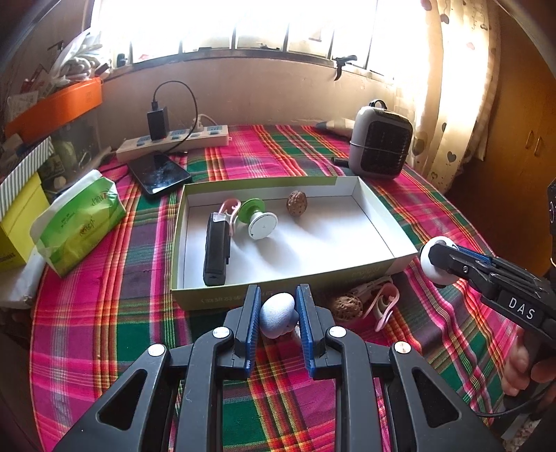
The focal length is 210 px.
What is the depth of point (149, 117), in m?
0.33
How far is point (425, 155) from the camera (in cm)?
46.2
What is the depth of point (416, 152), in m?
0.46
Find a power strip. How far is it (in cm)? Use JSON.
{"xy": [215, 135], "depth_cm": 38.8}
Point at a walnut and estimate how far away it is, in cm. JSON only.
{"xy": [296, 204], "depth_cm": 24.7}
